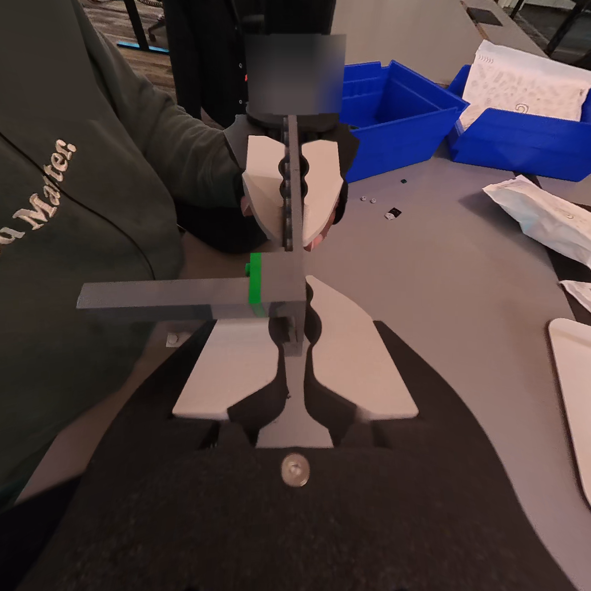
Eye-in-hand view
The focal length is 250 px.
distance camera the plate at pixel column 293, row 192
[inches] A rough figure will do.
4
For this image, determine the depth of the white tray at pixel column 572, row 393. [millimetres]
277
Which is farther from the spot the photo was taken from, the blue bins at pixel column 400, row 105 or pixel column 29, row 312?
blue bins at pixel column 400, row 105
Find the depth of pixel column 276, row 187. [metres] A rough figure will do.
0.15
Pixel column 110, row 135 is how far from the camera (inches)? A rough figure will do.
9
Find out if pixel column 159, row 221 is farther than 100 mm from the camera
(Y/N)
Y
